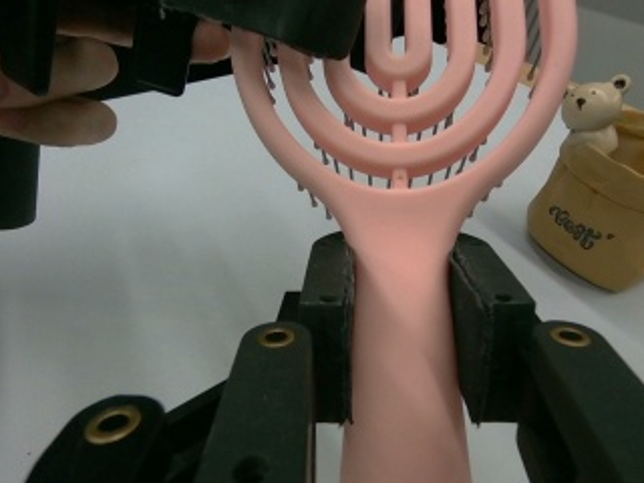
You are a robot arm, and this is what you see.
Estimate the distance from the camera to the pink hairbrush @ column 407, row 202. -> The range from the camera to the pink hairbrush @ column 407, row 202 is 79 mm.
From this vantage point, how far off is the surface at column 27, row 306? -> In this image, the depth of the surface at column 27, row 306 is roughly 260 mm.
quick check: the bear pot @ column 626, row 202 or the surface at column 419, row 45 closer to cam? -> Comparing the bear pot @ column 626, row 202 with the surface at column 419, row 45, the nearer to the camera is the surface at column 419, row 45.
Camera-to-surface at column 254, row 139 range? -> The surface at column 254, row 139 appears at a camera distance of 387 mm.
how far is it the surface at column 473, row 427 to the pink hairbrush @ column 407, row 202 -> A string stretched from the surface at column 473, row 427 to the pink hairbrush @ column 407, row 202 would measure 151 mm.
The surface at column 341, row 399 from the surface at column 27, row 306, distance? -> The distance of the surface at column 341, row 399 from the surface at column 27, row 306 is about 257 mm.
